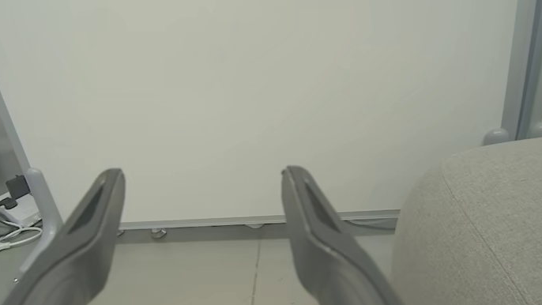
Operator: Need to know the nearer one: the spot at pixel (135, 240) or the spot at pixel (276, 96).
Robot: The spot at pixel (276, 96)
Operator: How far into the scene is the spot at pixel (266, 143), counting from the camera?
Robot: Around 29 inches
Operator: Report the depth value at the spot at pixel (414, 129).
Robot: Around 29 inches
